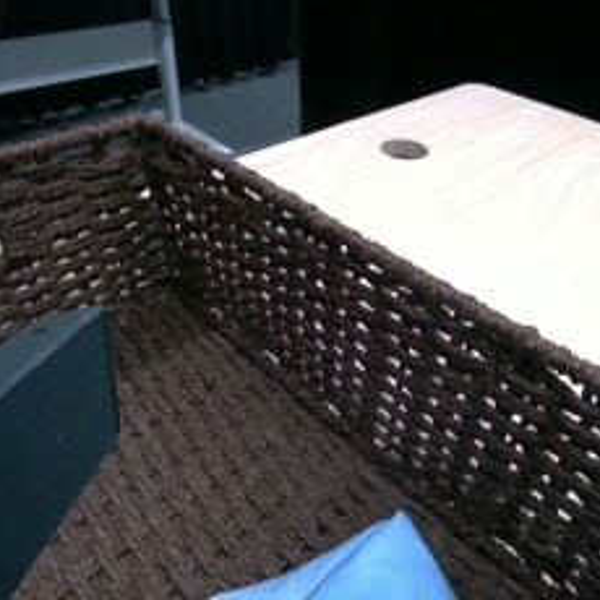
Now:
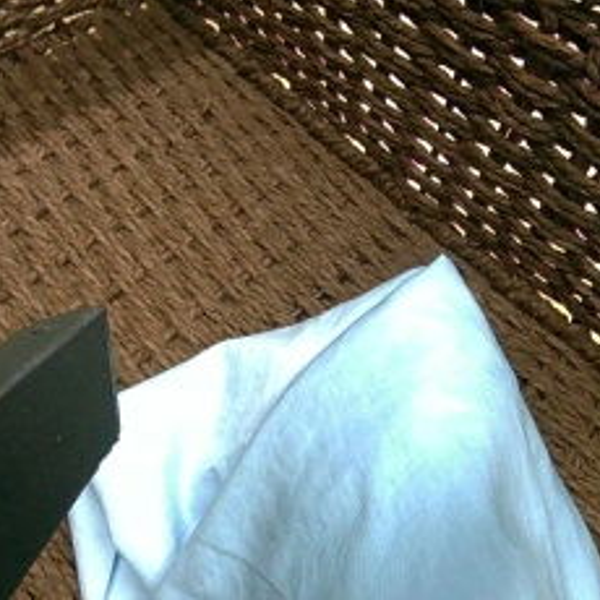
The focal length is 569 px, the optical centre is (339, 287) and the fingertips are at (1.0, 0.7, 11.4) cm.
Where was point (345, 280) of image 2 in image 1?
[324, 531]
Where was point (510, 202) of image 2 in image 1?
[454, 460]
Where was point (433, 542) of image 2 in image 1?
out of view
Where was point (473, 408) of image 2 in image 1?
out of view
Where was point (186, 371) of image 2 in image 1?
out of view
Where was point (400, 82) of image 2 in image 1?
[362, 367]
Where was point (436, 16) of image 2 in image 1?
[382, 327]
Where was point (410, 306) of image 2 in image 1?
[375, 557]
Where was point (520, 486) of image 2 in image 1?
out of view
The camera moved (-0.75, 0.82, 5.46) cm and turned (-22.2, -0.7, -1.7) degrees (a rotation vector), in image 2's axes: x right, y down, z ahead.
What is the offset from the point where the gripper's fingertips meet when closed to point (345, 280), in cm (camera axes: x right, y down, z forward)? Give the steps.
In image 1: (324, 531)
Lens distortion: small
Without the rotation = (324, 531) rotated by (22.2, 0.7, 1.7) degrees = (328, 297)
Disparity in x = 328 - 345 = -17 px
Pixels from centre = 328 - 339 = -11 px
Depth = (focal length * move right - pixels from centre * move ahead) / disparity = (569 * (-0.75) - (-11) * 5.46) / (-17) = (-426.75 - (-60.06)) / (-17) = -366.69 / (-17) = 21.6 cm
Right of the camera = (x - centre x) * depth / focal length = (345 - 339) * 21.6 / 569 = 0.2 cm
Down from the camera = (y - centre y) * depth / focal length = (280 - 287) * 21.6 / 569 = -0.3 cm
Offset = (right, down, depth) - fingertips = (0.2, -0.3, 21.6) - (1.0, 0.7, 11.4) = (-0.8, -1.0, 10.2) cm
Between the fingers? no
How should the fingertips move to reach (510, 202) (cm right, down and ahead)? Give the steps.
In image 1: (454, 460)
Lens distortion: small
Without the rotation = (454, 460) rotated by (22.2, 0.7, 1.7) degrees = (455, 238)
Disparity in x = 455 - 510 = -55 px
Pixels from centre = 455 - 339 = 116 px
Depth = (focal length * move right - pixels from centre * move ahead) / disparity = (569 * (-0.75) - 116 * 5.46) / (-55) = (-426.75 - 633.36) / (-55) = -1060.11 / (-55) = 19.3 cm
Right of the camera = (x - centre x) * depth / focal length = (510 - 339) * 19.3 / 569 = 5.8 cm
Down from the camera = (y - centre y) * depth / focal length = (202 - 287) * 19.3 / 569 = -2.9 cm
Offset = (right, down, depth) - fingertips = (5.8, -2.9, 19.3) - (1.0, 0.7, 11.4) = (4.8, -3.6, 7.9) cm
Between the fingers? no
